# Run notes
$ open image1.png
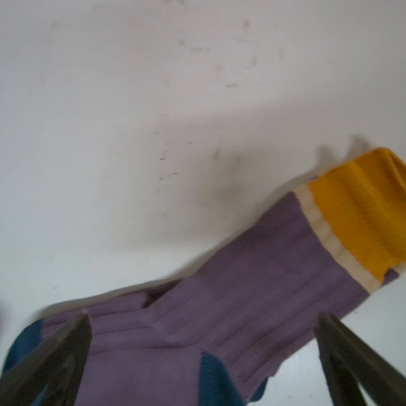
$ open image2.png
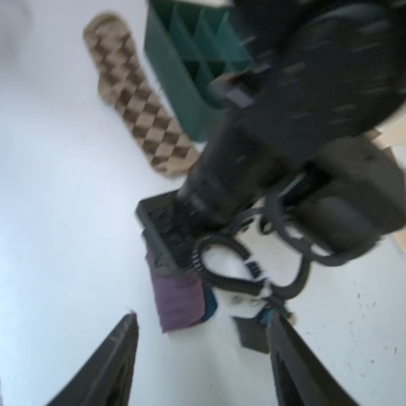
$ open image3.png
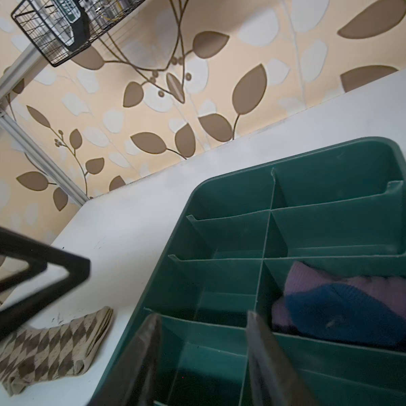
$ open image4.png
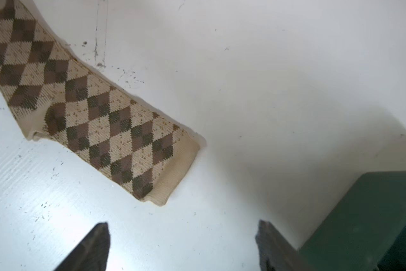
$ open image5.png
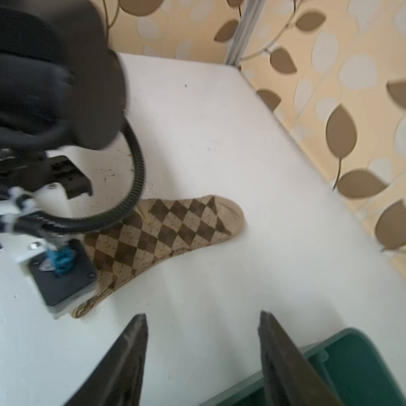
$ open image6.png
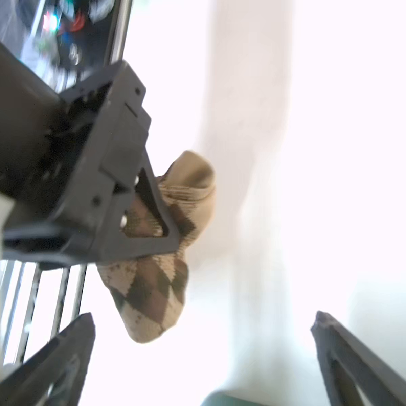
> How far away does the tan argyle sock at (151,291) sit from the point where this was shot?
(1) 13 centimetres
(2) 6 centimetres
1
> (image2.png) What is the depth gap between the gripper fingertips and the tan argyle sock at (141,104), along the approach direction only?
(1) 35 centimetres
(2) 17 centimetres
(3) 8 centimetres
1
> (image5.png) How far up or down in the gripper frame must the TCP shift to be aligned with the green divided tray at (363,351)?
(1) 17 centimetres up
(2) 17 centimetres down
2
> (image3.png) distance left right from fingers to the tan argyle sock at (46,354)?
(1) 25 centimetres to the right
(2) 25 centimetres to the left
2
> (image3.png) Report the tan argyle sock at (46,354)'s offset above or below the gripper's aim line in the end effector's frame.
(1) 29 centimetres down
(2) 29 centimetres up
1
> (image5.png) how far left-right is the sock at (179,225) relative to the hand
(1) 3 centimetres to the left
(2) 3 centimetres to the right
1
